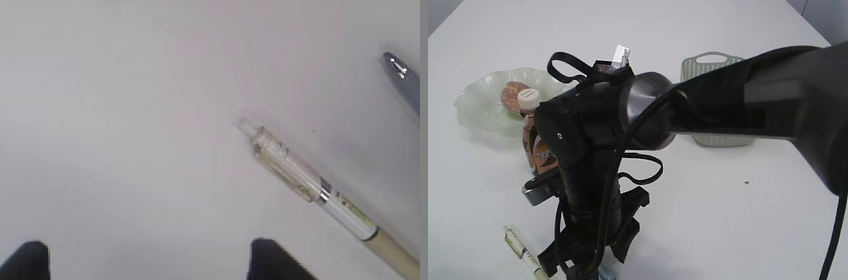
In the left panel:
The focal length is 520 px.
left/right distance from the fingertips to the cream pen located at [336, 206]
Right by 0.103 metres
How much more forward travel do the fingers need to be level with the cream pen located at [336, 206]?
Approx. 0.151 metres
